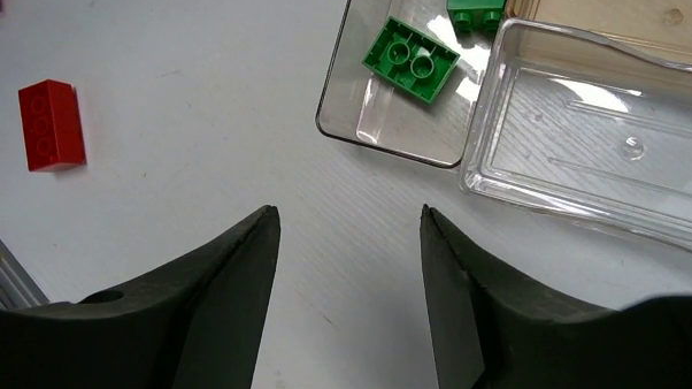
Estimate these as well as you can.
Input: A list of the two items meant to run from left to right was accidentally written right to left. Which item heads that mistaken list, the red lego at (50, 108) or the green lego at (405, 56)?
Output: the green lego
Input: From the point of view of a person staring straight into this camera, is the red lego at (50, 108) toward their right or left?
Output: right
